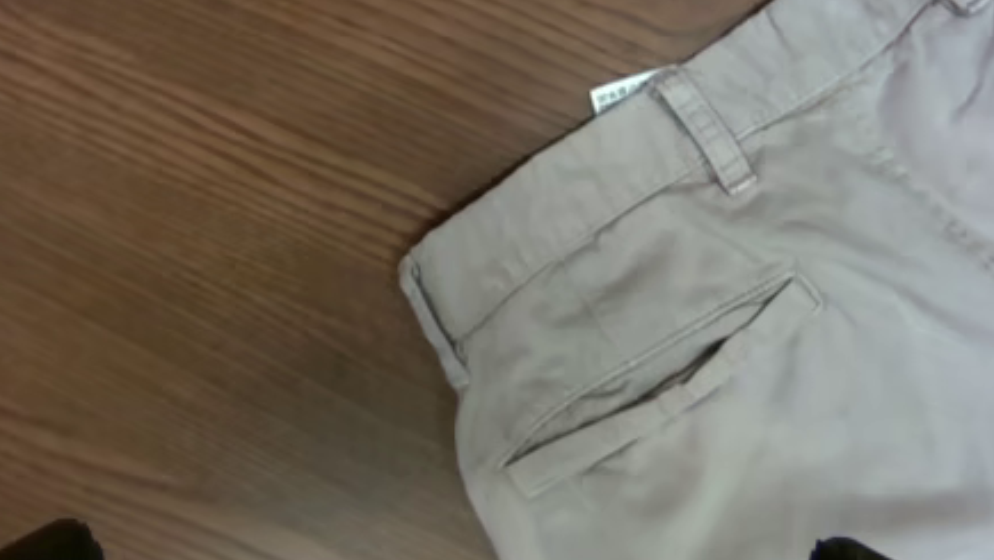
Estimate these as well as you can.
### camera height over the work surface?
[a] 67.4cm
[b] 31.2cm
[b]

